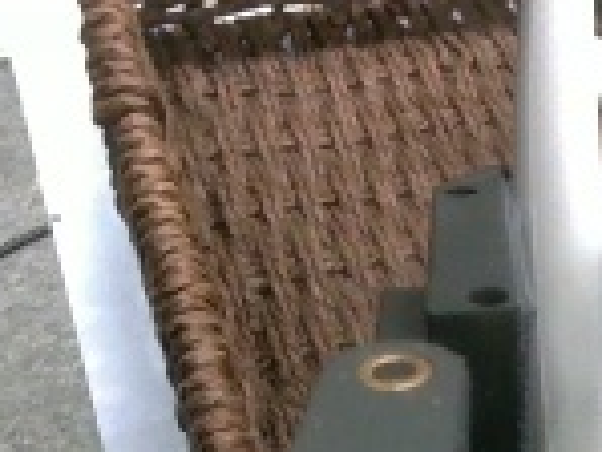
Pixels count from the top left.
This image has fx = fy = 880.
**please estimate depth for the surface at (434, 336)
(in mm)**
85 millimeters

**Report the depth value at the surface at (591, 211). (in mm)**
94 millimeters

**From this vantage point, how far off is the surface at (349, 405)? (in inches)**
2.9 inches

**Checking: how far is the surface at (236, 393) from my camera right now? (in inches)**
5.1 inches

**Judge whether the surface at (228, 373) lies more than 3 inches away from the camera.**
Yes

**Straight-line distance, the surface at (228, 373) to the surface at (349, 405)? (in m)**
0.058 meters

